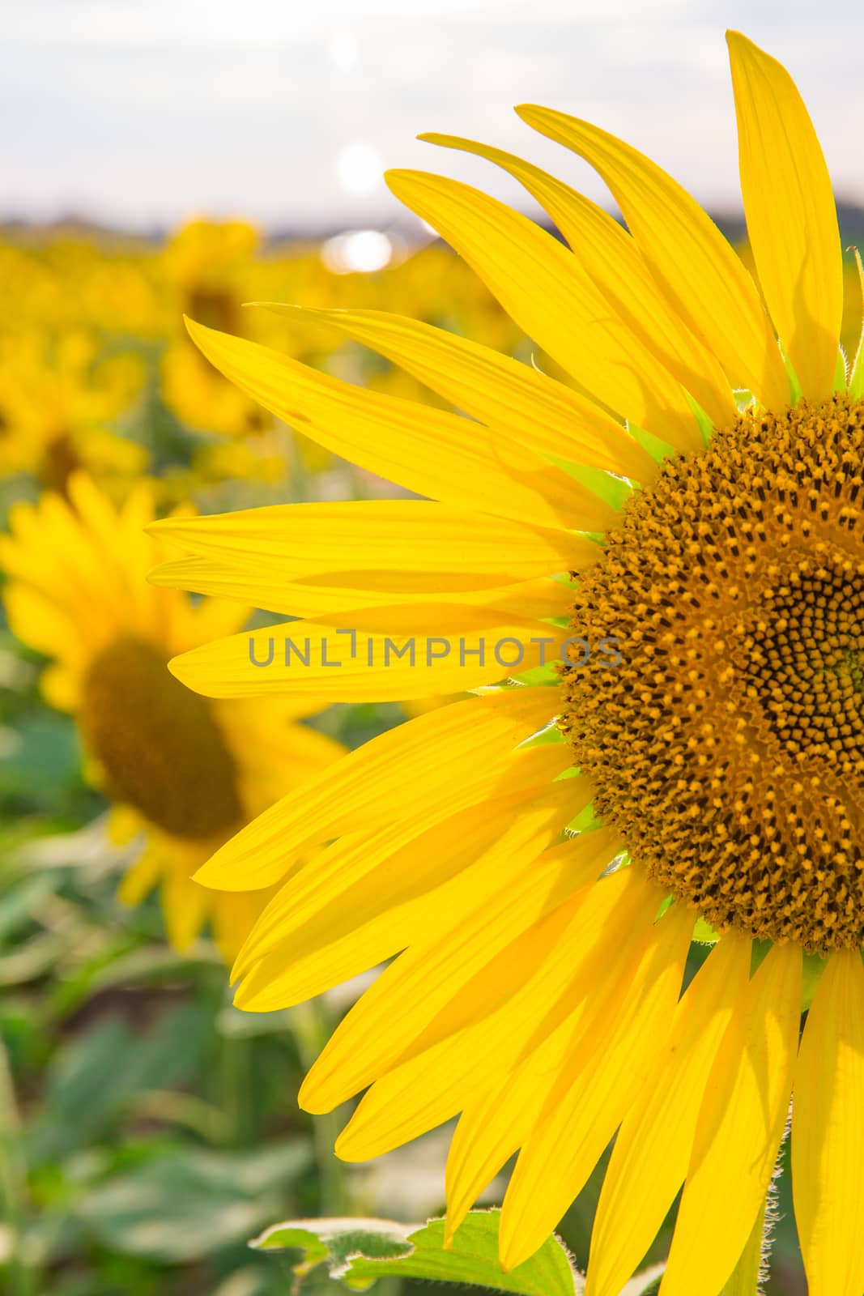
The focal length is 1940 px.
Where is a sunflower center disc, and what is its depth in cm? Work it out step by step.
Position in the image: (159, 744)
Opposite edges: (100, 654), (219, 835)
Size in the image = sqrt((219 - 100)**2 + (835 - 654)**2) = 217 px
Actual size ~ 10.7 cm
Distance from the camera = focal length * actual size / size in the image = 1940 * 10.7 / 217 = 95.7 cm
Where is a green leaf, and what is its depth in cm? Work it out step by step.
Position in the image: (192, 1200)
Opposite edges: (88, 1226), (306, 1170)
Size in the image = sqrt((306 - 88)**2 + (1226 - 1170)**2) = 225 px
Actual size ~ 11.5 cm
Distance from the camera = focal length * actual size / size in the image = 1940 * 11.5 / 225 = 99.2 cm
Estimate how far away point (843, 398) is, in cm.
64.7
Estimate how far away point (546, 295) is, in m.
0.640
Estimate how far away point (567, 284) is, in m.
0.639
